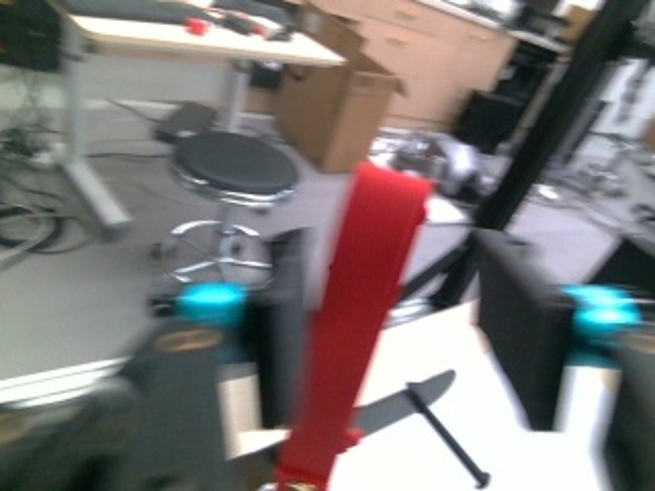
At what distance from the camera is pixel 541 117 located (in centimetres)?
117.4

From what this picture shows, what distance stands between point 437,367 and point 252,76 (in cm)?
234.0

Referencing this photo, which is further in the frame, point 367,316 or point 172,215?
point 172,215

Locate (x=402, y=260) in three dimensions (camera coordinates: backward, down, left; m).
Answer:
(-0.092, 0.003, -0.016)

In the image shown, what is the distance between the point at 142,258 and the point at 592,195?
3.394 metres

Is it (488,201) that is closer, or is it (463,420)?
(463,420)

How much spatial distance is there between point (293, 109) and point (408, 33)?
79.8 cm

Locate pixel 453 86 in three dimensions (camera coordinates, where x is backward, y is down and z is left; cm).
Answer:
(-289.3, -104.9, -83.4)

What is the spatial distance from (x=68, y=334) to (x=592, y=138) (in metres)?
4.310

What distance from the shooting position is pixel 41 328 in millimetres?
1112

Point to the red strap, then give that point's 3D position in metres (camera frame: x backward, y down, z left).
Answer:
[367, 307], at (-0.097, 0.014, -0.009)

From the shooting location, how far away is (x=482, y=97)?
9.645 ft

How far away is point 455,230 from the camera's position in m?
2.225

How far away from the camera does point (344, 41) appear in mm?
2075

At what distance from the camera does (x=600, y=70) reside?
101.3 centimetres

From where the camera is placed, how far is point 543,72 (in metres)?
2.963

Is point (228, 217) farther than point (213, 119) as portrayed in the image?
No

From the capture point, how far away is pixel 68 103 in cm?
143.9
